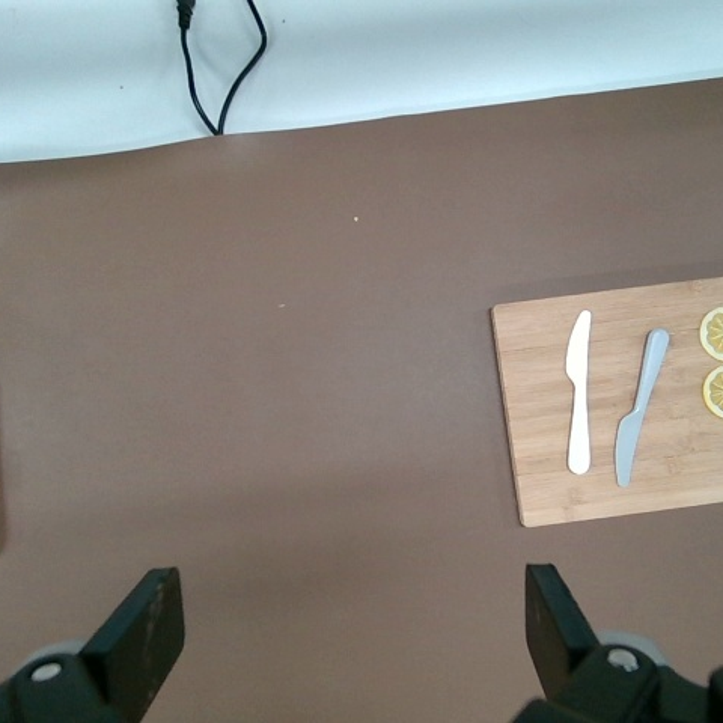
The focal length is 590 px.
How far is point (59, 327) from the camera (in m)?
0.644
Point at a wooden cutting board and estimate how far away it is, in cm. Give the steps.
Position in the image: (698, 458)
Edges: (645, 287), (674, 506)
Size in the image = √((674 - 645)² + (506 - 287)²) = 221 px
Real size ≈ 23.5 cm
Depth = focal length × real size / size in the image = 590 × 23.5 / 221 = 62.7 cm
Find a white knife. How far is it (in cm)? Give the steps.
Position in the image: (577, 353)
Edges: (577, 473), (578, 315)
Size in the image = √((578 - 577)² + (473 - 315)²) = 158 px
Real size ≈ 16.8 cm
Depth = focal length × real size / size in the image = 590 × 16.8 / 158 = 62.7 cm
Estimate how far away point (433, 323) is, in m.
0.642
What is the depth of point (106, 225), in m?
0.655
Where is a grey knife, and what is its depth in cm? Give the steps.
Position in the image: (657, 339)
Edges: (617, 477), (659, 329)
Size in the image = √((659 - 617)² + (477 - 329)²) = 154 px
Real size ≈ 16.3 cm
Depth = focal length × real size / size in the image = 590 × 16.3 / 154 = 62.4 cm
